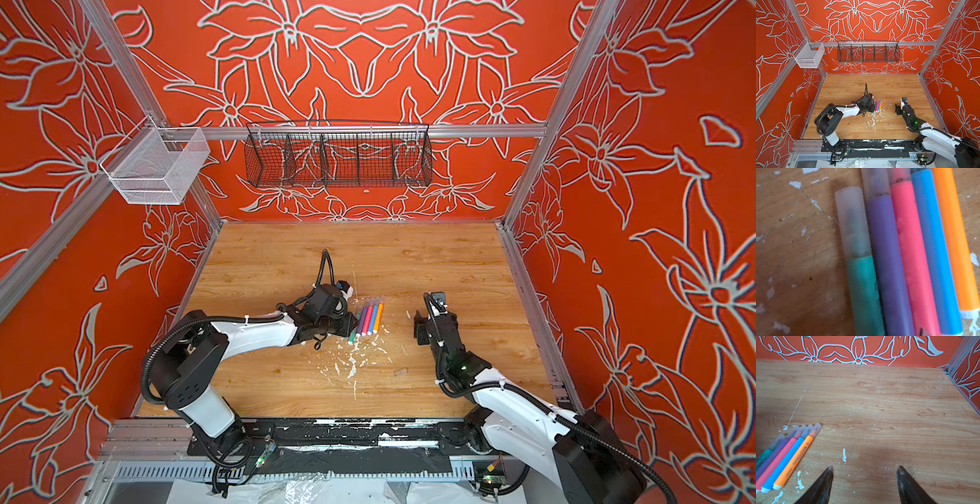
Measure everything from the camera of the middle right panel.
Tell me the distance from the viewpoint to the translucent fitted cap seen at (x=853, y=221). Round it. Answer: approximately 5 inches
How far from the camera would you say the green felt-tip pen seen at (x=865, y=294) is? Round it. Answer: approximately 5 inches
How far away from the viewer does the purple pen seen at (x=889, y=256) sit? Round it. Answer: approximately 5 inches
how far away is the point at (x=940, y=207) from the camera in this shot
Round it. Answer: approximately 5 inches
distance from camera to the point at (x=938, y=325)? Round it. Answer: approximately 5 inches
